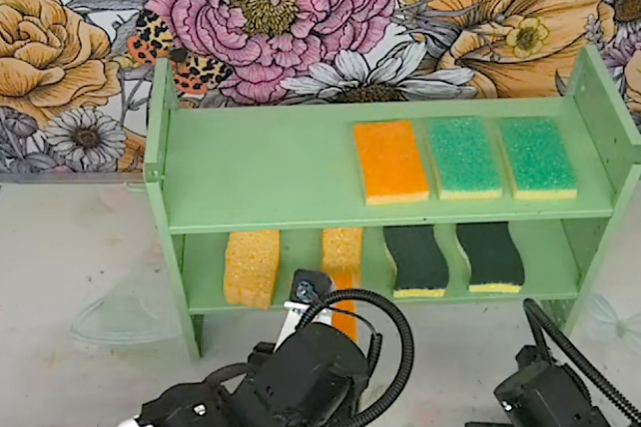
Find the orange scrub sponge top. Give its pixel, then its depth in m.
(393, 172), 0.842 m
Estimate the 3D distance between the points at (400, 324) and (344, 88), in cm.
63.1
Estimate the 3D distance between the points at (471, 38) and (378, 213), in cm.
40.9
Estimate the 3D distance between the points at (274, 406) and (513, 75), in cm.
77.0
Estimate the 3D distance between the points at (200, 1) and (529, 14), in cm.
46.1
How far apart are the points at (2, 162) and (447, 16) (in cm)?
76.0
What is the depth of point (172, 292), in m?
0.90
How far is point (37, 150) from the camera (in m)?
1.25
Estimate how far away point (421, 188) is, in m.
0.84
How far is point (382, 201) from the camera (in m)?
0.83
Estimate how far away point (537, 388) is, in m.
0.65
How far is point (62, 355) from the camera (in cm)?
102.8
